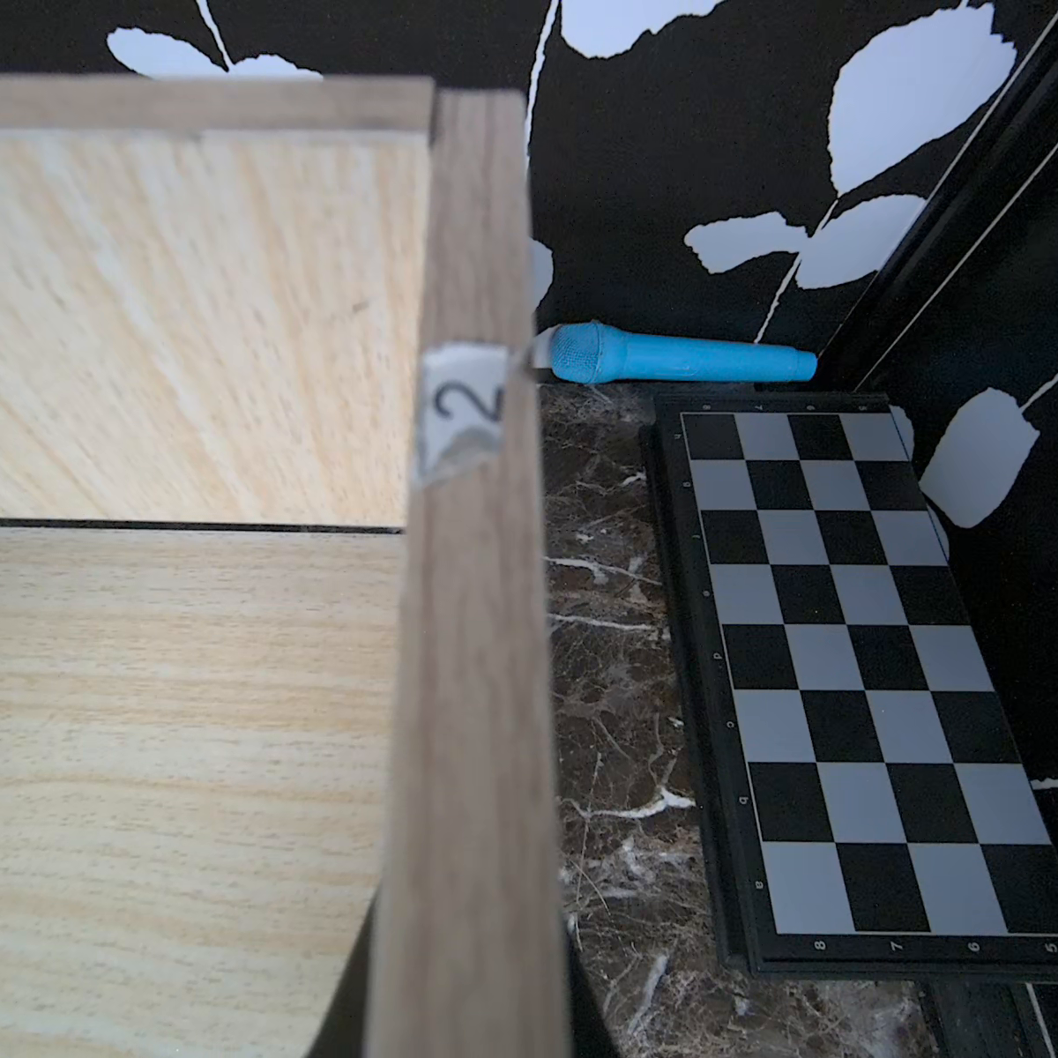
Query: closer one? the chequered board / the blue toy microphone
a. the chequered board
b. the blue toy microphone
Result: a
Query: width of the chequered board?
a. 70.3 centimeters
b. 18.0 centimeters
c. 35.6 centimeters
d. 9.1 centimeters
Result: b
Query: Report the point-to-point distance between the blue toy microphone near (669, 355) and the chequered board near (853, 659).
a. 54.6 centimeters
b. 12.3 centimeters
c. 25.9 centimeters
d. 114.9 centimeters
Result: c
